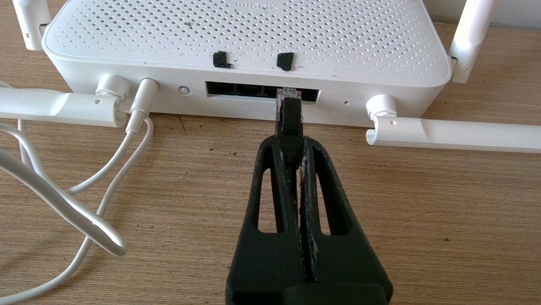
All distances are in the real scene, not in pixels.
Let me check the distance from the spot at (417, 238) to the spot at (428, 224).
0.01 meters
Compute the depth of the router seen at (247, 41) in camera coordinates.
(A) 0.31 meters
(B) 0.15 meters
B
From the camera, how far is the spot at (117, 269)?
(A) 0.12 meters
(B) 0.08 meters
(C) 0.18 meters
A
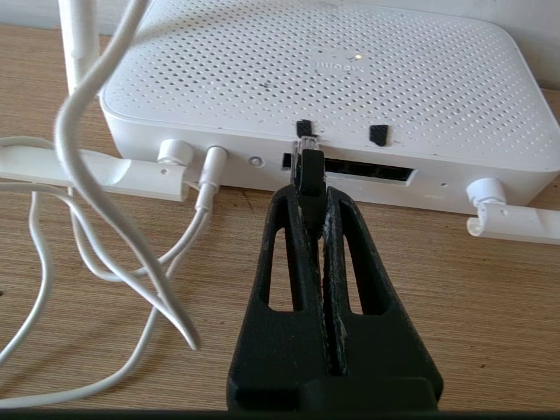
Let me check the distance from the router seen at (336, 82) to the spot at (235, 223).
(A) 0.04 meters
(B) 0.30 meters
(C) 0.08 meters
(D) 0.16 meters
C
Compute the depth of the router seen at (336, 82) in camera coordinates.
(A) 0.11 meters
(B) 0.18 meters
B
From the camera, how far is the spot at (239, 107)?
(A) 0.17 meters
(B) 0.33 meters
A
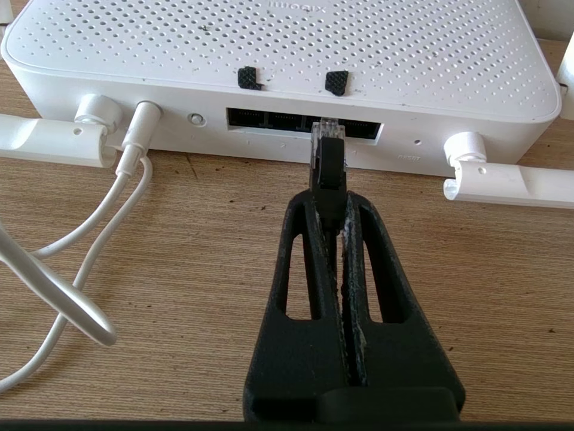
Let me check the distance from the spot at (466, 48) to the router seen at (284, 54).
(A) 0.08 meters
(B) 0.04 meters
(C) 0.15 meters
A
Compute the depth of the router seen at (284, 54) in camera coordinates.
(A) 0.31 meters
(B) 0.22 meters
(C) 0.45 meters
(D) 0.15 meters
D
From the camera, how far is the spot at (489, 398)?
(A) 0.07 meters
(B) 0.12 meters
B
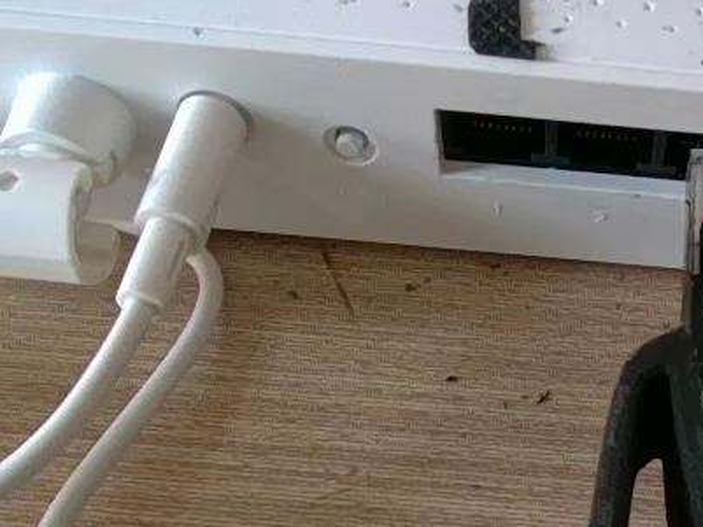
Let me check the distance from the spot at (121, 209) to the spot at (598, 116).
(A) 0.07 meters
(B) 0.04 meters
A
Compute the depth of the spot at (367, 240) in camera coordinates.
(A) 0.17 meters
(B) 0.32 meters
A
From the camera, how far is the spot at (598, 116)?
(A) 0.35 meters
(B) 0.55 meters
(C) 0.14 meters
(D) 0.23 meters
C
